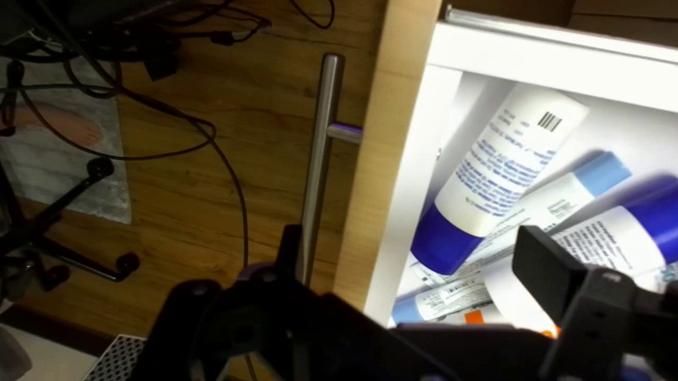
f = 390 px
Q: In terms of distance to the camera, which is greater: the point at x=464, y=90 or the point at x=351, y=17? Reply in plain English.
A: The more distant is the point at x=351, y=17.
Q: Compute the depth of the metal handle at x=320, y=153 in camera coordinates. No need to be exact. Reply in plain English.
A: I'd say 0.21 m.
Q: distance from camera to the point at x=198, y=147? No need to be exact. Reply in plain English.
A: It's 1.13 m away.
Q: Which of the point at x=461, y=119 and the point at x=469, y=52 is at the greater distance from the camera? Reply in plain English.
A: The point at x=461, y=119 is the more distant one.
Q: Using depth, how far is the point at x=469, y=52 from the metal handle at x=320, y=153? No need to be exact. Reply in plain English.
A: Looks like 0.09 m.
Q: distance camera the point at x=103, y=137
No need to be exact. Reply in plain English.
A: Approximately 1.16 m.
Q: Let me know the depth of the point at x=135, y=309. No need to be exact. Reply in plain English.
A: The point at x=135, y=309 sits about 1.53 m away.
